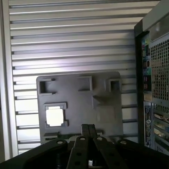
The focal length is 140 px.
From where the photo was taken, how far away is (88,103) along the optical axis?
0.357 meters

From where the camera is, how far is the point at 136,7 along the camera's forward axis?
368 millimetres

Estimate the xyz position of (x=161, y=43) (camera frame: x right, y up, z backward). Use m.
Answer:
(0.147, 0.079, -0.272)

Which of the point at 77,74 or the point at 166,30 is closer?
the point at 166,30

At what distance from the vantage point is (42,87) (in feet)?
1.086

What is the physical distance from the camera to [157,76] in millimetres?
291

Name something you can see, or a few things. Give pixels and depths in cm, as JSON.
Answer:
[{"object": "chip", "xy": [54, 115], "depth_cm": 33.8}]

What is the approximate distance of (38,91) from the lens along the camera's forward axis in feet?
1.025

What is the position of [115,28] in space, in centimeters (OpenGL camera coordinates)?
(7.9, 14.5, -36.4)

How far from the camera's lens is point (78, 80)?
35.5cm

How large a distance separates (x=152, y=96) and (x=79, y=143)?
26.3cm

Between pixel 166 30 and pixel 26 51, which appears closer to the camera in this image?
pixel 166 30

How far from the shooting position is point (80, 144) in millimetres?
96

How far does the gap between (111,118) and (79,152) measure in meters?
0.291

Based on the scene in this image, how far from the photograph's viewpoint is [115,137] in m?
0.365

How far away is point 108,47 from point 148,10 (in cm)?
14.2

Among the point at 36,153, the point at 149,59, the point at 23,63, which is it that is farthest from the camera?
the point at 23,63

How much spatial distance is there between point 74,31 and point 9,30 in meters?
0.168
